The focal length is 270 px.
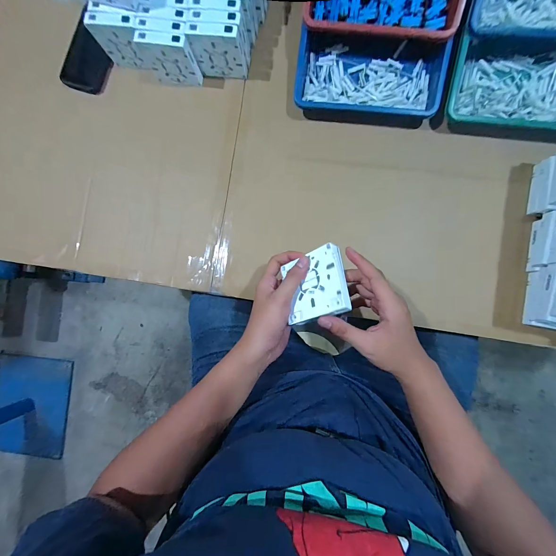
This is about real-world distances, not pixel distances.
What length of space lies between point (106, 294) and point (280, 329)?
4.091ft

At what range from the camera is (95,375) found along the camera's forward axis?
1.26 m

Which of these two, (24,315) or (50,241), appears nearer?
(50,241)

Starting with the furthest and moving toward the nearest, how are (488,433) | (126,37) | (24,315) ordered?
(24,315) → (488,433) → (126,37)

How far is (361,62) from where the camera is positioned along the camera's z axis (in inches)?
18.39

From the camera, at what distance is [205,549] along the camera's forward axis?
0.20 m

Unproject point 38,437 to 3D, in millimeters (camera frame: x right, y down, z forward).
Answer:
(-1118, 747, 1269)

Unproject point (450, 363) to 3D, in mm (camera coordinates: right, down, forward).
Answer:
(293, 145, 460)

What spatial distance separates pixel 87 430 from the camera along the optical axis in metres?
1.25

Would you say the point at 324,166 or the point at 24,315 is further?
the point at 24,315

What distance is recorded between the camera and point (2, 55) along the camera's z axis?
562 millimetres

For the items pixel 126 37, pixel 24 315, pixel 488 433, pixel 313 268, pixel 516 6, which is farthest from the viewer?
pixel 24 315

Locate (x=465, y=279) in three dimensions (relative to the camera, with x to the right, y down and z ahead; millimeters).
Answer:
(317, 2, 459)

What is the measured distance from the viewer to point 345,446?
307 mm

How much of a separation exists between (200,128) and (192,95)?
0.06m

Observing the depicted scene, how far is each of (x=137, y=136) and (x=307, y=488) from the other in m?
0.62

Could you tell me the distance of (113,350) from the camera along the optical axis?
1.25m

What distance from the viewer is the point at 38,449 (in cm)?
126.0

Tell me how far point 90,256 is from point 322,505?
54.6 centimetres

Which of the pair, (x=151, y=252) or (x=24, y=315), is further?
(x=24, y=315)

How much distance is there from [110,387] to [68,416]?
0.834ft

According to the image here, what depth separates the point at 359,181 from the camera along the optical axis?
53.3 cm

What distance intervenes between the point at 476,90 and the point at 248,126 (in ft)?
1.28
